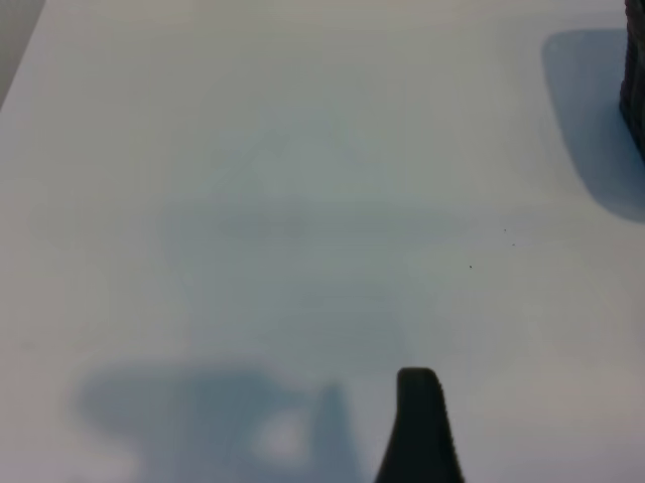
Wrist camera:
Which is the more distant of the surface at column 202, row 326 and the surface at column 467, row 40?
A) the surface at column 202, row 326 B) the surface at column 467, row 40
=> B
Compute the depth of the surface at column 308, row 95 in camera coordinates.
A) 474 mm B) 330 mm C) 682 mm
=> B
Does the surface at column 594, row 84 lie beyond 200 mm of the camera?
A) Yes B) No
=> A
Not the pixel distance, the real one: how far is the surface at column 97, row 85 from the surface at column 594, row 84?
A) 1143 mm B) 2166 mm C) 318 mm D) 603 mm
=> C
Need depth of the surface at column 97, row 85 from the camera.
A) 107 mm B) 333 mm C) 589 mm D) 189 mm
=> B
